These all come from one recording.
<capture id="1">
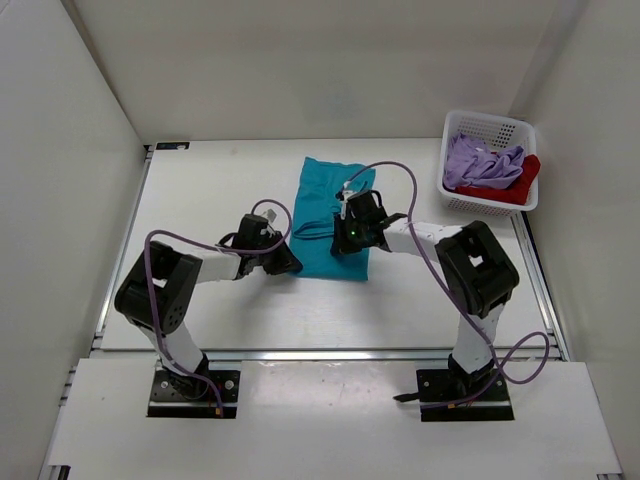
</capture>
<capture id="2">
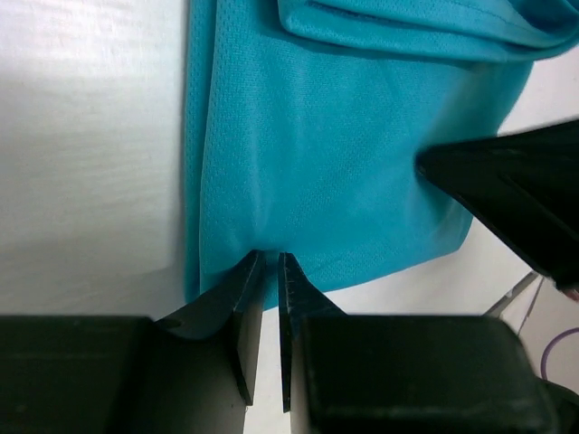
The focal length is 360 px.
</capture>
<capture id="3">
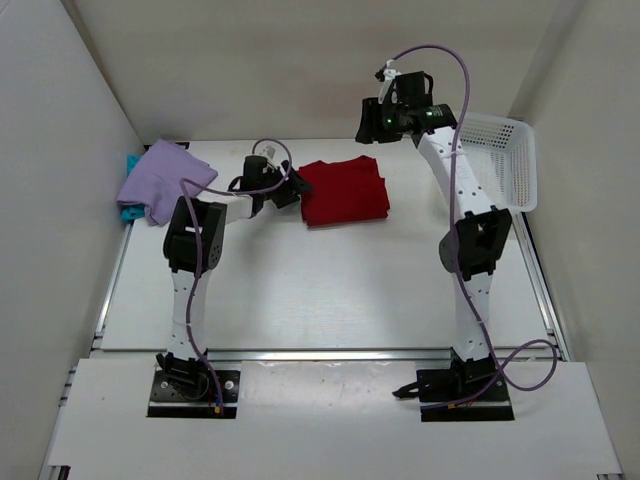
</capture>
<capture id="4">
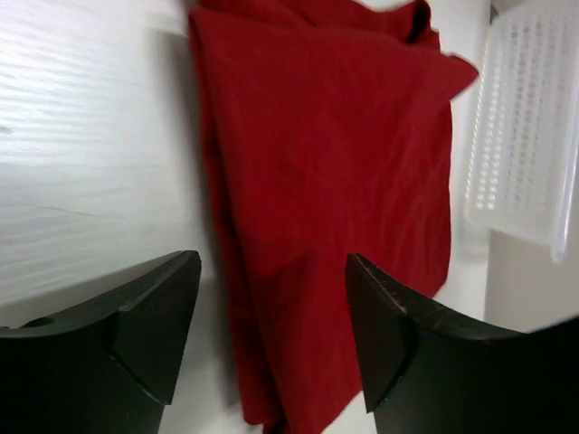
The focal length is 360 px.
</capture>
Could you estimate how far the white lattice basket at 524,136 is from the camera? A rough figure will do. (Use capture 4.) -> 42 cm
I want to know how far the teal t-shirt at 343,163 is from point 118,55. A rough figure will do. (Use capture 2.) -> 10 cm
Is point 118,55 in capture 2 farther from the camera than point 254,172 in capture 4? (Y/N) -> N
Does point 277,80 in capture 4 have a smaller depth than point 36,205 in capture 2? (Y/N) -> N
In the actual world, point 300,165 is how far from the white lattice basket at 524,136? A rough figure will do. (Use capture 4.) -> 38 cm
